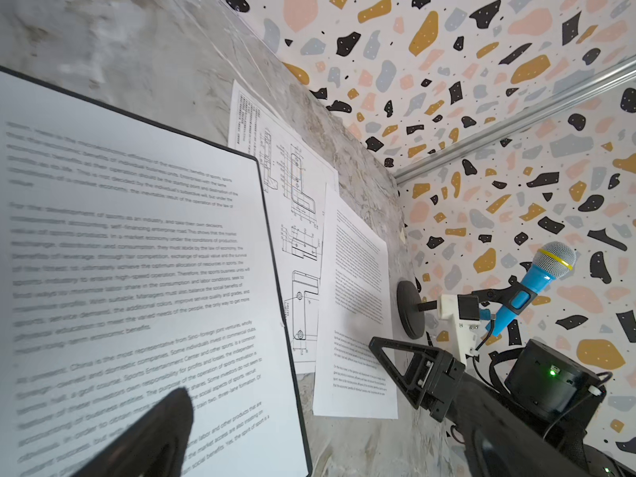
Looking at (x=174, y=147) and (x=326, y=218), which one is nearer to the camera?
(x=174, y=147)

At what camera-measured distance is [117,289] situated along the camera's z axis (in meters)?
0.168

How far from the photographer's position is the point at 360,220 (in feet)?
1.586

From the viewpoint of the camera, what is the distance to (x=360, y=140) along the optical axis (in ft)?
2.089

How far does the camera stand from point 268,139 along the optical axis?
13.24 inches

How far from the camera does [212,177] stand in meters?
0.248

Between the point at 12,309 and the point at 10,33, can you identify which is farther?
the point at 10,33

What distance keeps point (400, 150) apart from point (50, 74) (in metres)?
0.642

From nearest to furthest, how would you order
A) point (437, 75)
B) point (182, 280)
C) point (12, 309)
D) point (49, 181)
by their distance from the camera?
point (12, 309)
point (49, 181)
point (182, 280)
point (437, 75)

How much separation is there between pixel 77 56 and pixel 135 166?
7.7 cm

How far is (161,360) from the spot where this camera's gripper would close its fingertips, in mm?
135

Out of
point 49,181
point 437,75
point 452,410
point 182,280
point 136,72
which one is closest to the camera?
point 49,181

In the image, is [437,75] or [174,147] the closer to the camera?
[174,147]

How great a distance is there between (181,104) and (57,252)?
0.510 feet

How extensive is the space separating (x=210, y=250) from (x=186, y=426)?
154mm

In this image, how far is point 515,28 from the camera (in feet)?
1.439

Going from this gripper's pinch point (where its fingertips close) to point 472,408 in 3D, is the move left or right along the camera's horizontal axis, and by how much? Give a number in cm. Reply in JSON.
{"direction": "right", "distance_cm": 4.6}

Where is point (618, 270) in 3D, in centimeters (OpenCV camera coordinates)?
(58.7, 5.8, 50.1)

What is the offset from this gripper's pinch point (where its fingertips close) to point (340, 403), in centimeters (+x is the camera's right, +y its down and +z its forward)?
(2.5, 12.5, 21.0)

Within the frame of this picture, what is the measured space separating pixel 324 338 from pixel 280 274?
0.093 meters

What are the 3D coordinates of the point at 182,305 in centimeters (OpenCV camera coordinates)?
(-9.9, 4.6, 19.6)

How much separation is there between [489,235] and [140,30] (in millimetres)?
706

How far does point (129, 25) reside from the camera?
232mm

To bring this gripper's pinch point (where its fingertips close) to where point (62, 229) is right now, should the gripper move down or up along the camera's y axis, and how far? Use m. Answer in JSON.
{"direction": "up", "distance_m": 0.059}

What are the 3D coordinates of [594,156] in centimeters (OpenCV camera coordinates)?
(57.6, -15.9, 54.6)

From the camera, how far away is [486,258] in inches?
24.61

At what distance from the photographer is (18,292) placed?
0.136 m
